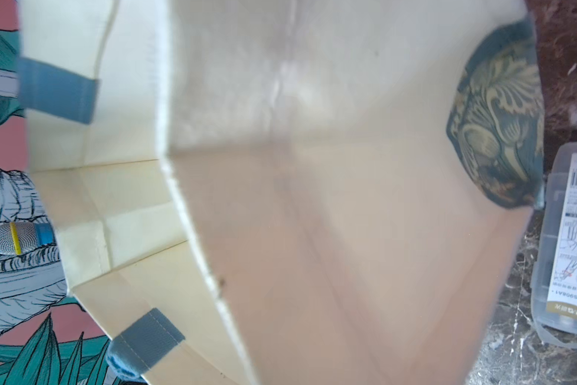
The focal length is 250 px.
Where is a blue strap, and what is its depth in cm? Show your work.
Position in the image: (57, 91)
Endpoints: (48, 113), (60, 68)
Apparent size = √((60 − 48)² + (113 − 68)²) = 47 px
True size ≈ 2.4 cm
Depth = focal length × true size / apparent size = 250 × 2.4 / 47 = 12.8 cm
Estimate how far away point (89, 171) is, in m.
0.213
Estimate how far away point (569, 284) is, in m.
0.181
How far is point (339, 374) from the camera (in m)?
0.074
